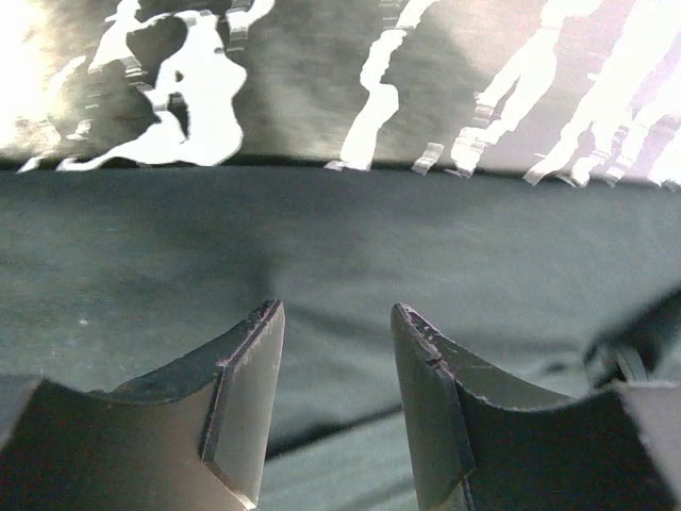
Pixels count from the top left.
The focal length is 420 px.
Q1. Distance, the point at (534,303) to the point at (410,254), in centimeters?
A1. It's about 11.0 cm.

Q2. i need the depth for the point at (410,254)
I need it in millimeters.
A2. That's 177 mm.

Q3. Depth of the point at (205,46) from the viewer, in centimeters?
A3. Looks like 11.2 cm.

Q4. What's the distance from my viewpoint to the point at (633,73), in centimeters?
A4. 19.3 cm or so.

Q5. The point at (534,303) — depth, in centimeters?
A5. Roughly 24.3 cm from the viewpoint.

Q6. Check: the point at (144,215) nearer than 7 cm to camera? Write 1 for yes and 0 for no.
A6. 0

